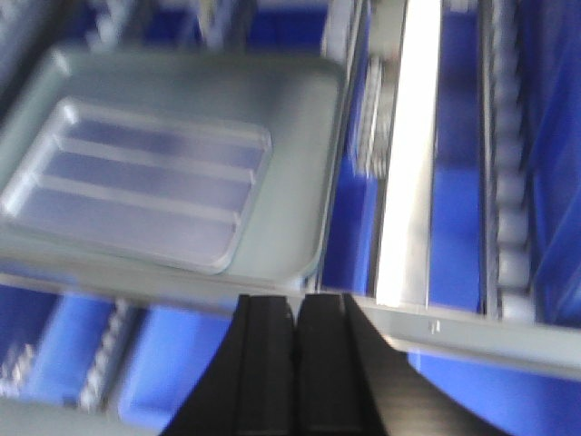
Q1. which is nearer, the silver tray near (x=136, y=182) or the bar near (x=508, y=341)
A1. Pretty sure it's the bar.

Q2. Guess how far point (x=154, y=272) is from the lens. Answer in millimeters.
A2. 366 millimeters from the camera.

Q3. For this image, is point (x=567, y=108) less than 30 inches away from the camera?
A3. yes

